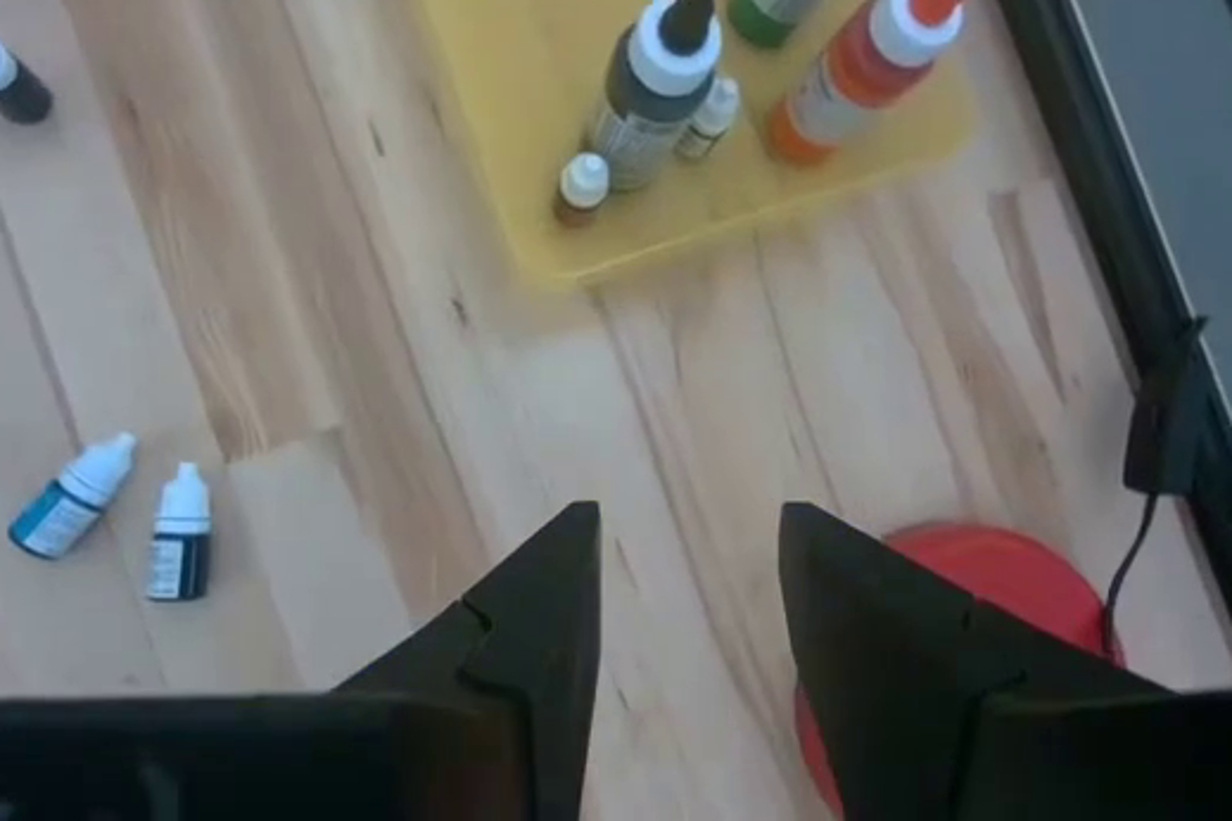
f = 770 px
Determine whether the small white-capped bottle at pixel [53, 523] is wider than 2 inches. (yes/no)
no
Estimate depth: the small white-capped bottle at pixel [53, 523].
I'd estimate 0.259 metres.
